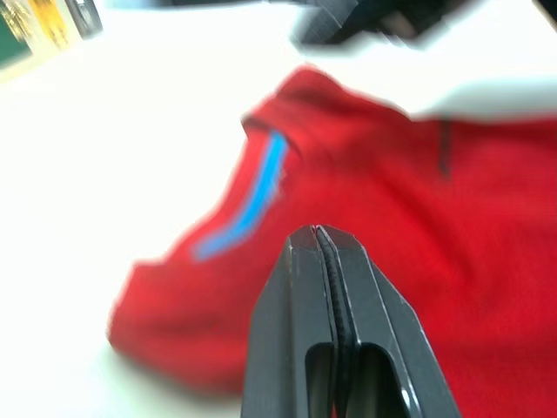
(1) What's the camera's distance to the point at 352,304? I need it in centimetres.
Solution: Roughly 6.2 cm from the viewpoint.
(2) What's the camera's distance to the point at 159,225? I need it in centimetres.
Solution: Roughly 17.1 cm from the viewpoint.
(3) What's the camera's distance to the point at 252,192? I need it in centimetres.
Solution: Roughly 16.8 cm from the viewpoint.
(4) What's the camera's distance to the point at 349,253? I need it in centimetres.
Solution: Roughly 7.4 cm from the viewpoint.
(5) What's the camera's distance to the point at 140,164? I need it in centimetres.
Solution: Roughly 21.9 cm from the viewpoint.
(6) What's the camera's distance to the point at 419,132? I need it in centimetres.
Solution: Roughly 19.7 cm from the viewpoint.
